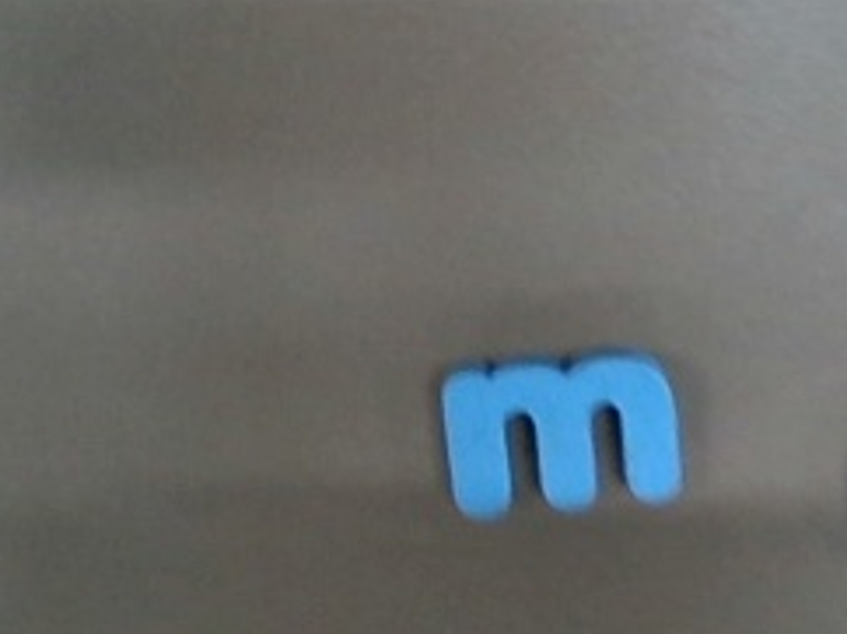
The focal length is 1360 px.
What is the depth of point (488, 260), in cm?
21.6
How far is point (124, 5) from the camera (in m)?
0.21
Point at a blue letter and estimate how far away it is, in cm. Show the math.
Location: (561, 397)
Edges: (445, 444), (675, 425)
Apparent span = √((675 - 445)² + (444 - 425)²) = 231 px
True span ≈ 3.7 cm
Distance from the camera = focal length × true span / apparent span = 1360 × 3.7 / 231 = 21.8 cm
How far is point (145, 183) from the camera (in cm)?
21.3
